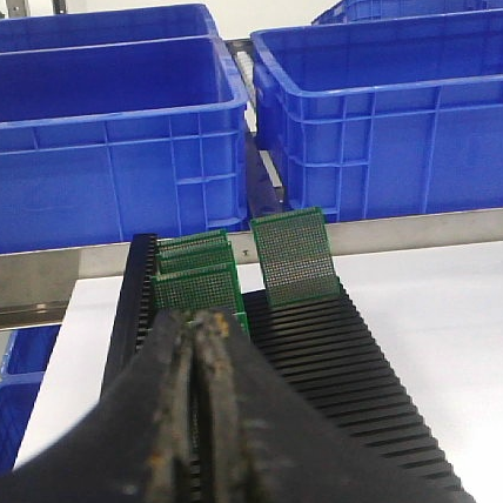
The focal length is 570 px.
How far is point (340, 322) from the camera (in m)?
0.438
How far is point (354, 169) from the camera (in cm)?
60.0
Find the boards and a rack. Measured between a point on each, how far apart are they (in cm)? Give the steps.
Boards: at (294, 256), depth ~ 47.7 cm
Rack: at (368, 371), depth ~ 37.8 cm
Gap in the image plane ~ 7.4 cm
Depth gap = 47.7 - 37.8 = 9.9 cm
Straight-line distance = sqrt(gap in the image plane**2 + depth gap**2) = sqrt(7.4**2 + 9.9**2) = 12.4 cm
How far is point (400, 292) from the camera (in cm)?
54.4
